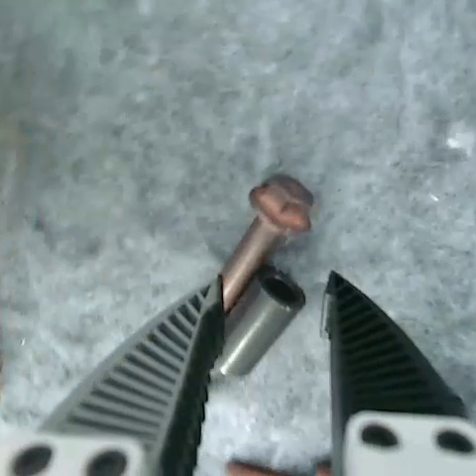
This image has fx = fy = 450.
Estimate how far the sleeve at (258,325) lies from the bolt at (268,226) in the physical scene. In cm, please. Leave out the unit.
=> 3.0
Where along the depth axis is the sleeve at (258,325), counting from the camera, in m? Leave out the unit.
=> 0.135
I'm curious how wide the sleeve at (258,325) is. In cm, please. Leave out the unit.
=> 1.6
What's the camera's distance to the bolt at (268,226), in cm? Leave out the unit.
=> 12.9
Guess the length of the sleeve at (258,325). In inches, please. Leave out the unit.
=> 1.5
